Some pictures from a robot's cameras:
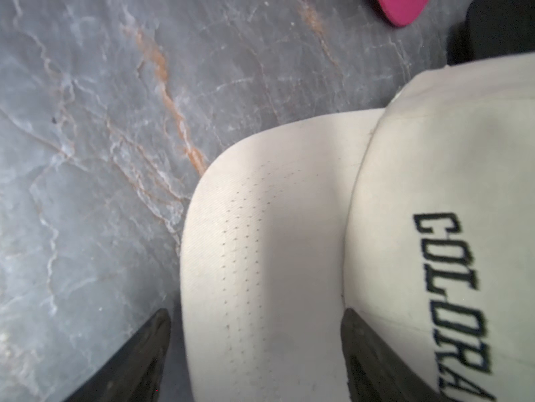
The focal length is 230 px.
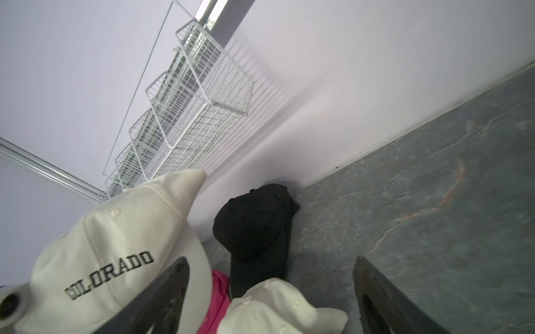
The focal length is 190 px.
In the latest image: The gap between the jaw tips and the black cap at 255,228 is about 0.32 metres.
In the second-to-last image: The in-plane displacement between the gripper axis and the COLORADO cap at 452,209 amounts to 0.08 metres right and 0.04 metres up.
